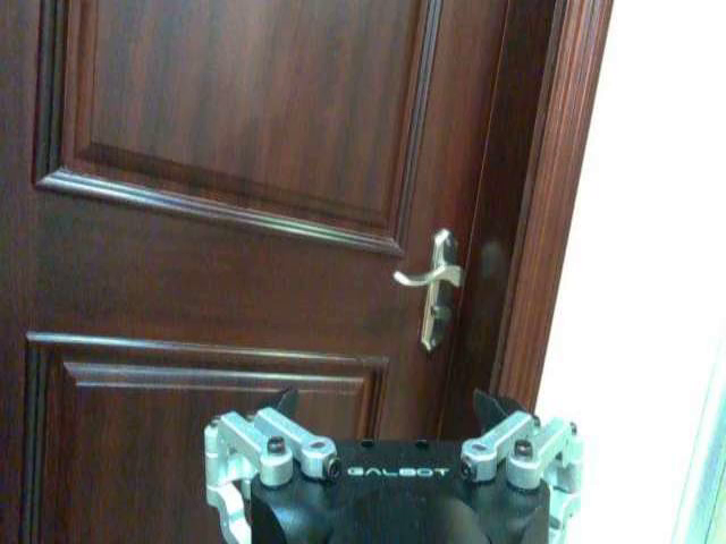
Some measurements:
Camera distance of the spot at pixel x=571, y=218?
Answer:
Roughly 49.6 centimetres
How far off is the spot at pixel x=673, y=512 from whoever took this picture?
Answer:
Roughly 74.7 centimetres
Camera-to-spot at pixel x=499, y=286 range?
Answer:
Roughly 51.8 centimetres
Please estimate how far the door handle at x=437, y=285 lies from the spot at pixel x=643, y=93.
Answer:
Roughly 37.8 centimetres
